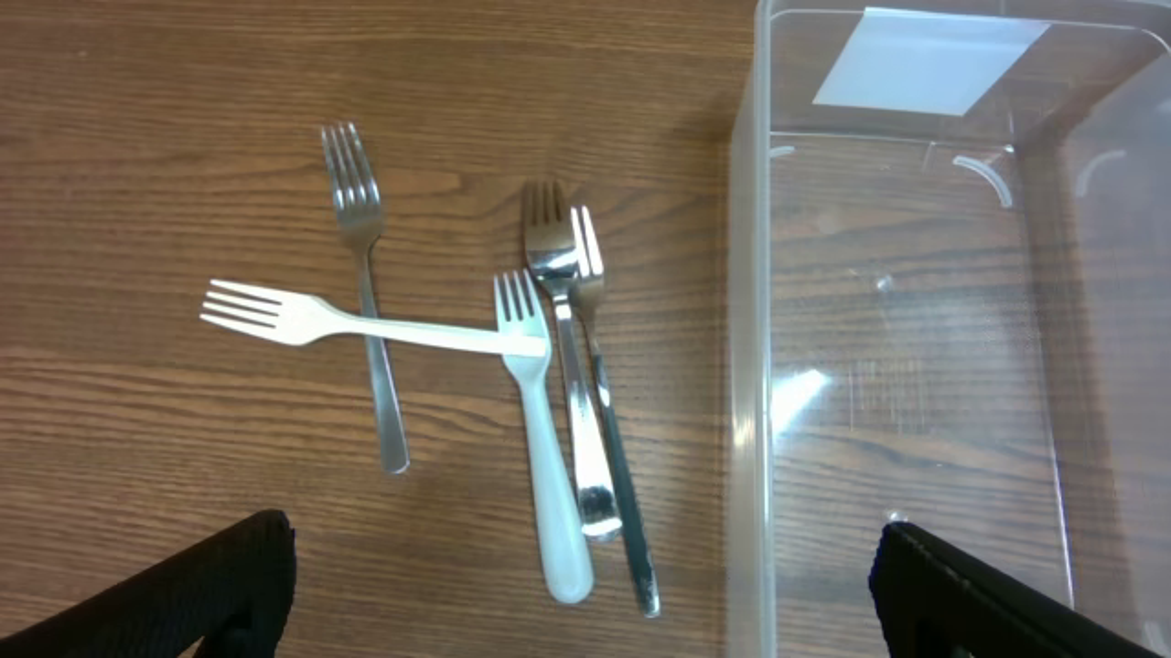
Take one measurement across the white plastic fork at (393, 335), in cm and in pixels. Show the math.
True size ≈ 16.0 cm
Edges: (204, 303), (499, 354)
Size in the image = √((499 − 204)² + (354 − 303)²) = 299 px
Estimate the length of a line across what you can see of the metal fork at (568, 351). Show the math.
True size ≈ 18.8 cm
Edges: (540, 183), (600, 540)
Size in the image = √((600 − 540)² + (540 − 183)²) = 362 px
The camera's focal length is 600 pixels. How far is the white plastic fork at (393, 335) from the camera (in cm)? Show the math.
Depth = focal length × true size / size in the image = 600 × 16.0 / 299 = 32.1 cm
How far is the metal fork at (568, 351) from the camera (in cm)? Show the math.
Depth = focal length × true size / size in the image = 600 × 18.8 / 362 = 31.2 cm
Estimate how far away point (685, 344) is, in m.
0.306
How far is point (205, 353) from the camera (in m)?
0.305
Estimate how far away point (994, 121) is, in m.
0.316
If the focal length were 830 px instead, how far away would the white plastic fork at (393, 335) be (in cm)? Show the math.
Depth = focal length × true size / size in the image = 830 × 16.0 / 299 = 44.4 cm
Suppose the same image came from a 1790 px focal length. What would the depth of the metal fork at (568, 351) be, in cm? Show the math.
Depth = focal length × true size / size in the image = 1790 × 18.8 / 362 = 93.0 cm
